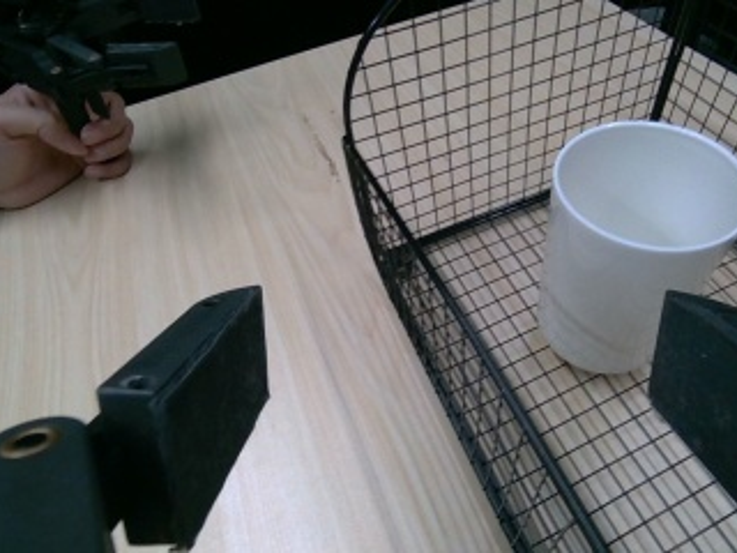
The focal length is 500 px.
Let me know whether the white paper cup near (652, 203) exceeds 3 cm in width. Yes.
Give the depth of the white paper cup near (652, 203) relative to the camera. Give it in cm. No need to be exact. Approx. 23 cm.
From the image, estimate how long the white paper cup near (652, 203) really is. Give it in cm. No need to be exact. Approx. 11 cm.
